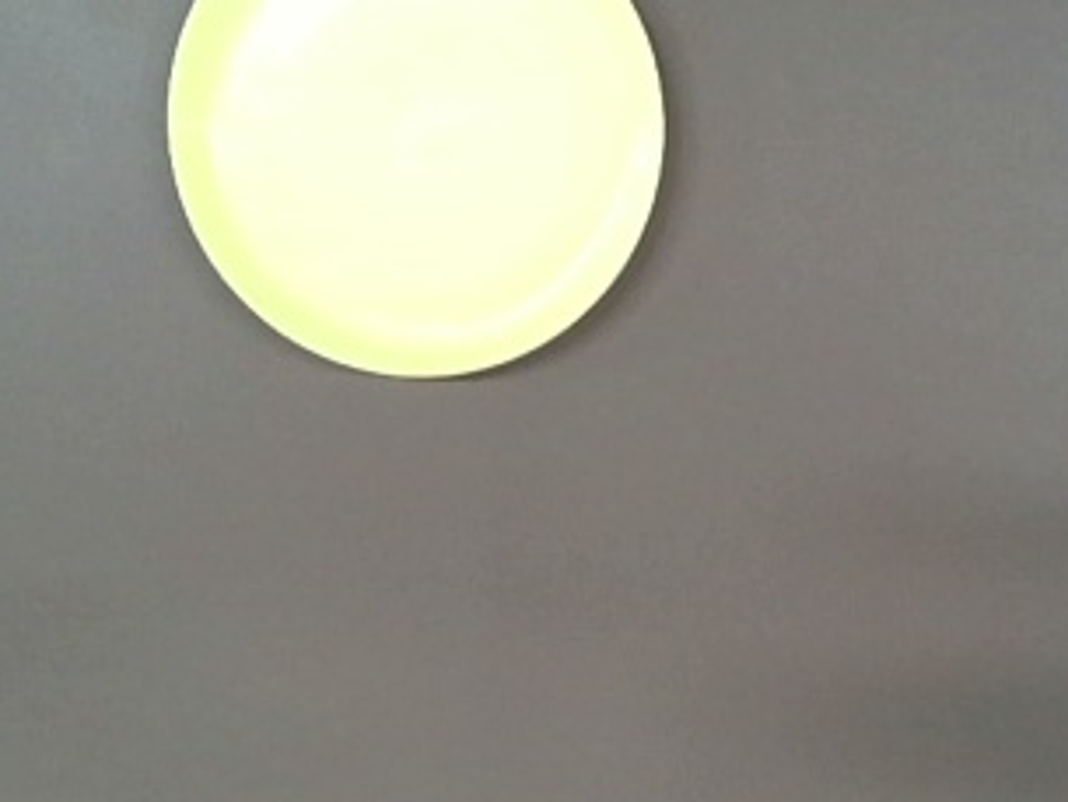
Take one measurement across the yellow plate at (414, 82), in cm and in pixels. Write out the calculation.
True span ≈ 18.7 cm
Edge pixels: (169, 124), (663, 124)
Span in the image = 663 − 169 = 494 px
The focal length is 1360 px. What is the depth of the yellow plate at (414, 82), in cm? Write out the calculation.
Depth = focal length × true span / span in the image = 1360 × 18.7 / 494 = 51.5 cm
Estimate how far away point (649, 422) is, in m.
0.543
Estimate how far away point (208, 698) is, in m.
0.566
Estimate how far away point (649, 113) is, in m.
0.511
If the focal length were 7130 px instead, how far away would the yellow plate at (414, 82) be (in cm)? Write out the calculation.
Depth = focal length × true span / span in the image = 7130 × 18.7 / 494 = 269.9 cm
